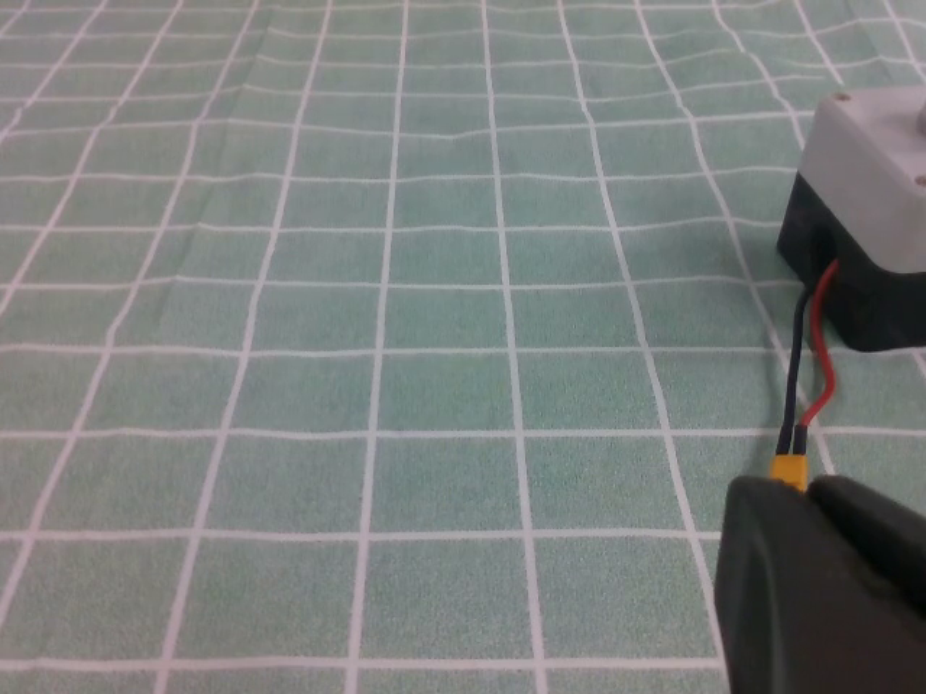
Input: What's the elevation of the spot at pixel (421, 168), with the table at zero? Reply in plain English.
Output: Relative to the table, the height of the spot at pixel (421, 168) is 0.0 centimetres.
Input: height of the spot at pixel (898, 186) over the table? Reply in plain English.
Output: Relative to the table, the height of the spot at pixel (898, 186) is 6.3 centimetres.
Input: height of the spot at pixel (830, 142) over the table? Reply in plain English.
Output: Measured up from the table, the spot at pixel (830, 142) is at 5.5 centimetres.
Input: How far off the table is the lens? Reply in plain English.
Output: The lens's height over the table is 21.6 centimetres.
